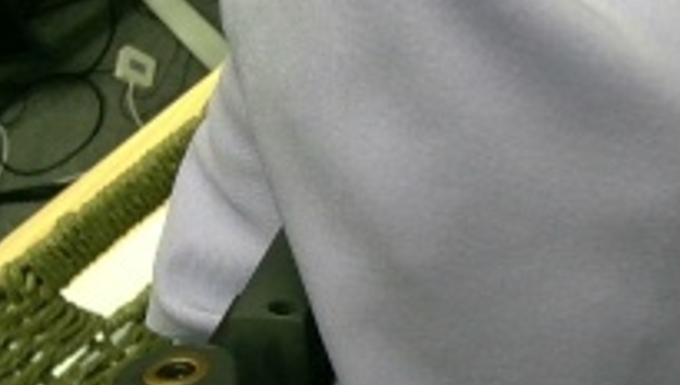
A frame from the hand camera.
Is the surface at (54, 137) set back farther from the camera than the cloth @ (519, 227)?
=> yes
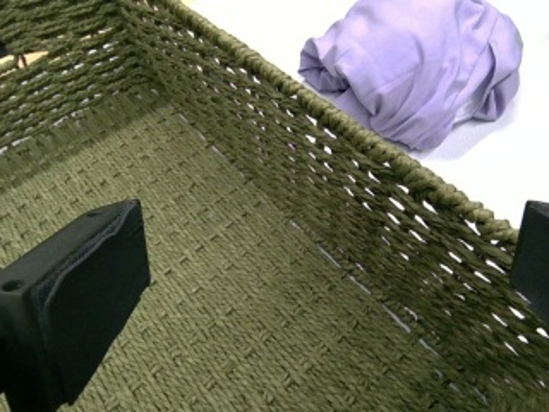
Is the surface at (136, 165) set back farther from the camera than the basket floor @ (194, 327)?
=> yes
